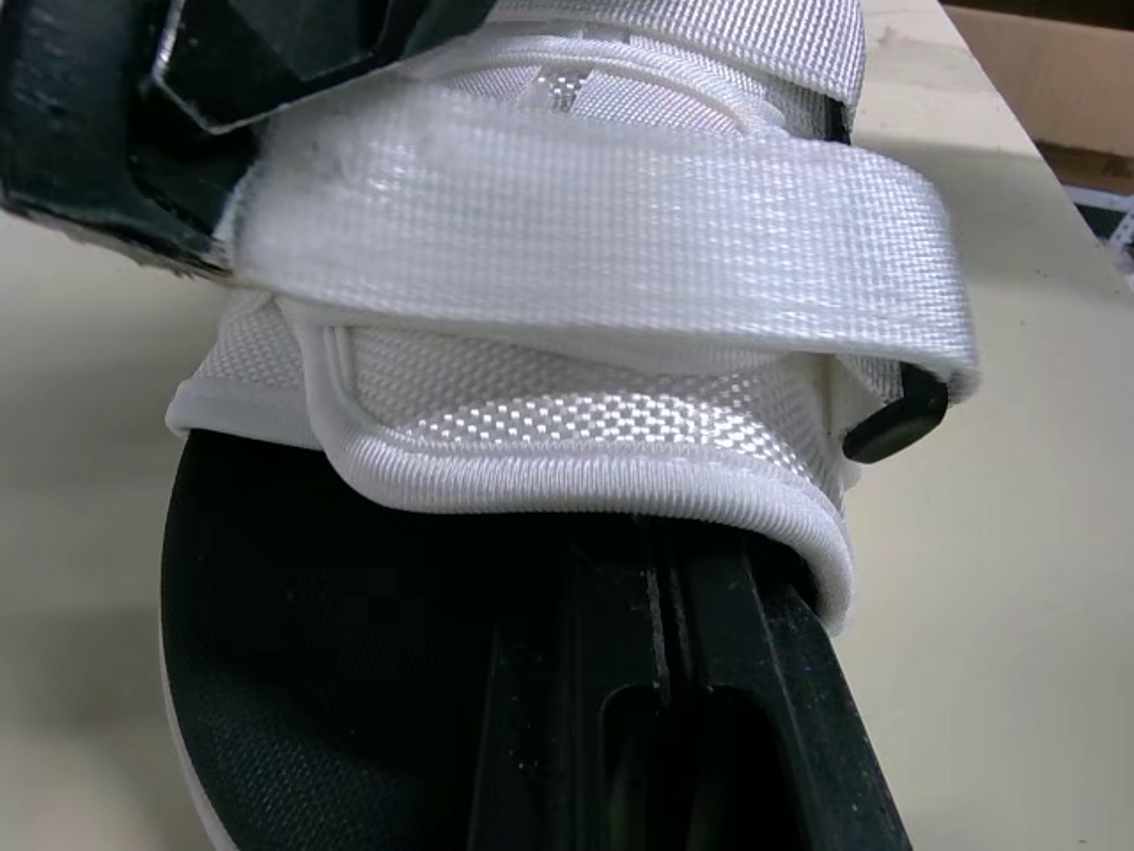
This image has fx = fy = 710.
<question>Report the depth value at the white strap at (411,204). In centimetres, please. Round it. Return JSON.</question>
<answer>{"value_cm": 6}</answer>
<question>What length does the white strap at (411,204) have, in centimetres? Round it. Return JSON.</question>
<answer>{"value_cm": 7}</answer>
